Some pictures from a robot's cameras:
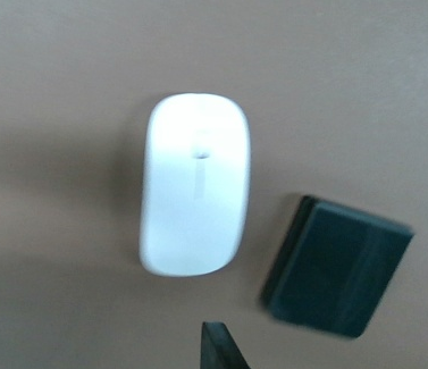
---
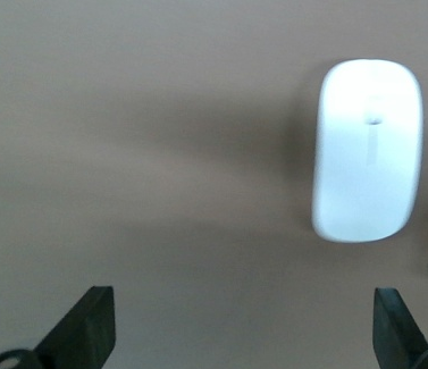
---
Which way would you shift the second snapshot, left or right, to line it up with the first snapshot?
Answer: Left
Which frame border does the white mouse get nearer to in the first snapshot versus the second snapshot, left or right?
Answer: Left
